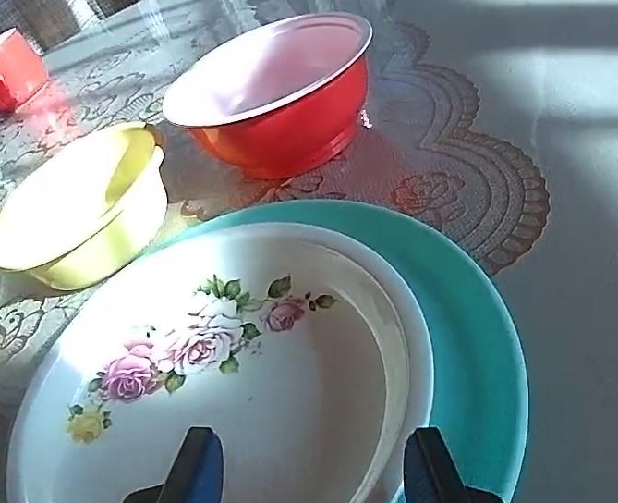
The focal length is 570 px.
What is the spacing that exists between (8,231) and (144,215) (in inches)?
3.64

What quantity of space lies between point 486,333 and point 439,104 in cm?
16.8

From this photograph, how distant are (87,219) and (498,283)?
0.831 ft

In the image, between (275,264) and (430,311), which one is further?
(275,264)

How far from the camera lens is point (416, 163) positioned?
0.890 feet

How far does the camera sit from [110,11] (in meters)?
1.090

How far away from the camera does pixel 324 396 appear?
0.181 metres

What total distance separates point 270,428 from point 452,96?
0.699 feet

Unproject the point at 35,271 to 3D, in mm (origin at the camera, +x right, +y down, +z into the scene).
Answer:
(-138, 8, 264)

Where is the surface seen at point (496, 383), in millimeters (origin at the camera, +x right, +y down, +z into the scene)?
(57, 39, 162)

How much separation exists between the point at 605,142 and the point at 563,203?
0.160 feet

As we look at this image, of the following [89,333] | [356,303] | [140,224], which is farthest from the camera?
[140,224]

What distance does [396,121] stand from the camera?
304mm

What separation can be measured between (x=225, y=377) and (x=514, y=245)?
12.2cm

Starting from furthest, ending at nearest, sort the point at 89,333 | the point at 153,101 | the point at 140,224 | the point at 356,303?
1. the point at 153,101
2. the point at 140,224
3. the point at 89,333
4. the point at 356,303

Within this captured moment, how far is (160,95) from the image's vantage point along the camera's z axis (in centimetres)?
46.2

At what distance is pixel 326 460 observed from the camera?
0.163 meters

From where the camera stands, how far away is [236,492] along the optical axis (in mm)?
168

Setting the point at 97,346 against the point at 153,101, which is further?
the point at 153,101

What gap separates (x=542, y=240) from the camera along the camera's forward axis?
21.0 centimetres

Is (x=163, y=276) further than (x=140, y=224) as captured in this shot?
No

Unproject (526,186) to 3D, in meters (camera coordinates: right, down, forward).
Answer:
(0.094, -0.029, 0.235)

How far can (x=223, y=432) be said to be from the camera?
186 mm
